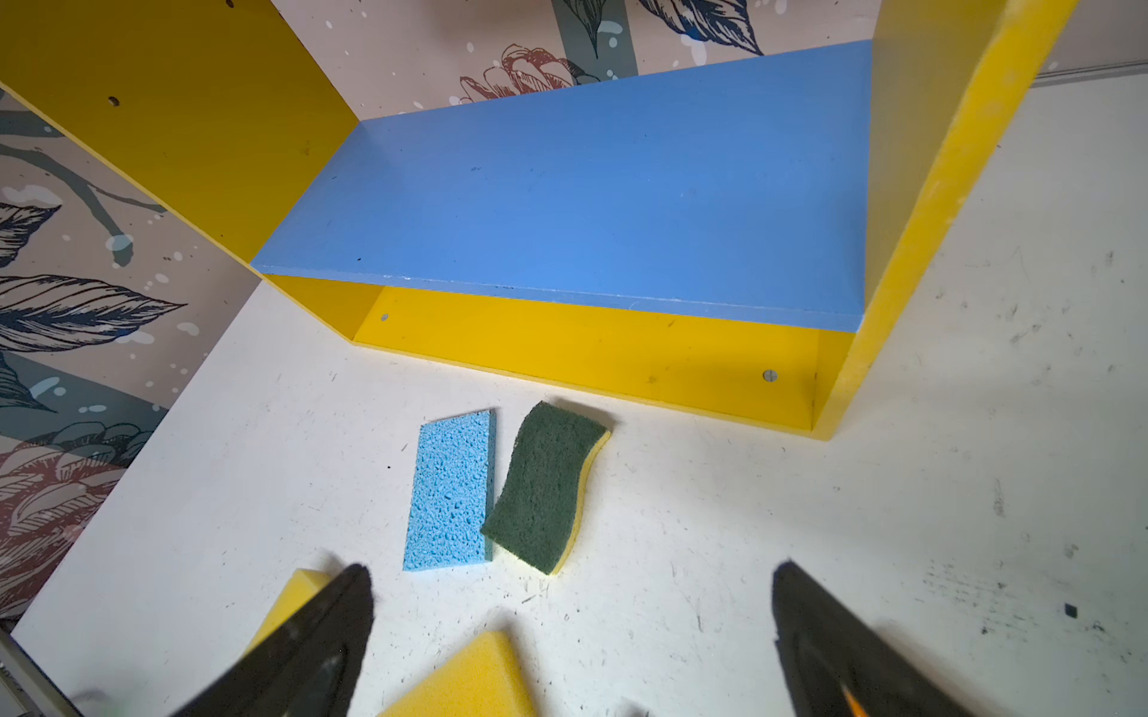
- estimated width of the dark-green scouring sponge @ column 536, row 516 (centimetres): 7
